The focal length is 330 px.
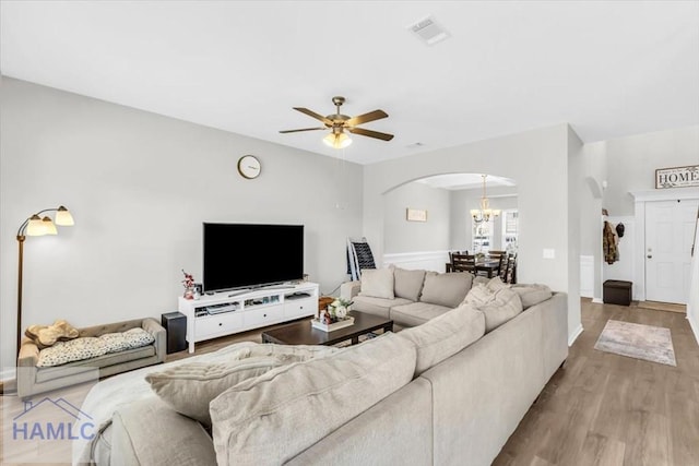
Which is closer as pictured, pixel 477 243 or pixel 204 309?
pixel 204 309

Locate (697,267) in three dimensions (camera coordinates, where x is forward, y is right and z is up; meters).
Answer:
(4.46, 4.75, -0.48)

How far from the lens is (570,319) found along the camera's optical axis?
159 inches

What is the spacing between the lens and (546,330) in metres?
2.69

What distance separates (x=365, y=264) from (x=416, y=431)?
4.69 metres

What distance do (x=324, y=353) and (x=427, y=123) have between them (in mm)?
3258

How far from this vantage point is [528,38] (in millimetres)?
2273

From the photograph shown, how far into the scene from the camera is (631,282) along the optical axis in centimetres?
648

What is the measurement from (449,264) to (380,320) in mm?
4580

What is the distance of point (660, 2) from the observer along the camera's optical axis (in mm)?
1914

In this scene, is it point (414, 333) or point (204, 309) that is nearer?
point (414, 333)

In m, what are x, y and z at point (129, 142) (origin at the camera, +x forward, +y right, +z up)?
(3.62, -2.44, 1.00)

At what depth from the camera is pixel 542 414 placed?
8.10 feet

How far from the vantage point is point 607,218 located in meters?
6.77

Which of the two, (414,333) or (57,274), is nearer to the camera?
(414,333)

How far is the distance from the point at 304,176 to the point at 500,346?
4.12 metres

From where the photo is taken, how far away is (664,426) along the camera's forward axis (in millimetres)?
2348

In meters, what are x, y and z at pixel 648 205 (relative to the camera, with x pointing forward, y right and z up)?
(6.32, 5.77, 0.53)

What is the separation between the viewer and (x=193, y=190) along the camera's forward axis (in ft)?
13.5

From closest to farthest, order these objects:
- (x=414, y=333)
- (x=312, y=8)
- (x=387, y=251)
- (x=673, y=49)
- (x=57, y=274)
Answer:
(x=414, y=333) → (x=312, y=8) → (x=673, y=49) → (x=57, y=274) → (x=387, y=251)

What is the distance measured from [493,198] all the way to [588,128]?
16.3 ft

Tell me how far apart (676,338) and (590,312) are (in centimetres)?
142

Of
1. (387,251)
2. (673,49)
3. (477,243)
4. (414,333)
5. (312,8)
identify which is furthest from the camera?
(477,243)
